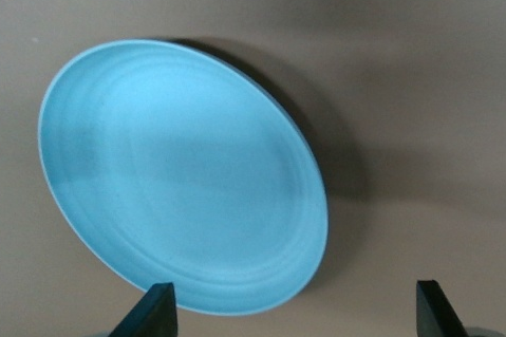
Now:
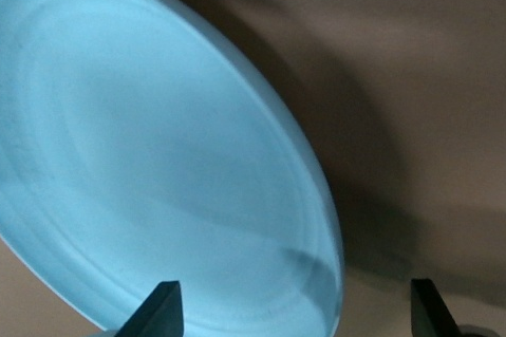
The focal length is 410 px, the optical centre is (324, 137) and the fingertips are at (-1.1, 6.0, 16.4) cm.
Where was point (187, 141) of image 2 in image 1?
[217, 144]
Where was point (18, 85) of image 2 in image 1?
[97, 130]
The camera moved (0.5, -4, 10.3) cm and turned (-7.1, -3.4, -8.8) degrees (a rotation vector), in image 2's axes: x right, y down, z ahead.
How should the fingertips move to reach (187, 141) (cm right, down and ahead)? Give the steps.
Match in image 1: (217, 144)
Lens distortion: small
Without the rotation = (217, 144) rotated by (7.1, 3.4, 8.8) degrees = (246, 79)
Parallax in y = 79 − 141 = -62 px
Pixels from centre = 79 − 137 = -58 px
Depth = (focal length × move down − pixels from centre × move ahead) ÷ parallax = (410 × (-4) − (-58) × 10.3) ÷ (-62) = (-1640 − (-597.4)) ÷ (-62) = -1042.6 ÷ (-62) = 16.8 cm
Right of the camera = (x − centre x) × depth ÷ focal length = (187 − 324) × 16.8 ÷ 410 = -5.6 cm
Down from the camera = (y − centre y) × depth ÷ focal length = (141 − 137) × 16.8 ÷ 410 = 0.2 cm
From the fingertips = (right, down, depth) − fingertips = (-5.6, 0.2, 16.8) − (-1.1, 6.0, 16.4) = (-4.5, -5.8, 0.4) cm
Between the fingers? no
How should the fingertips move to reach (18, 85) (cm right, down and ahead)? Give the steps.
Match in image 1: (97, 130)
Lens distortion: small
Without the rotation = (97, 130) rotated by (7.1, 3.4, 8.8) degrees = (132, 48)
Parallax in x = 132 − 18 = 114 px
Pixels from centre = 132 − 324 = -192 px
Depth = (focal length × move right − pixels from centre × move ahead) ÷ parallax = (410 × 0.5 − (-192) × 10.3) ÷ 114 = (205 − (-1977.6)) ÷ 114 = 2182.6 ÷ 114 = 19.1 cm
Right of the camera ≈ -14.5 cm
Down from the camera ≈ -2.5 cm
From the fingertips = (right, down, depth) − fingertips = (-14.5, -2.5, 19.1) − (-1.1, 6.0, 16.4) = (-13.4, -8.5, 2.7) cm
Between the fingers? no
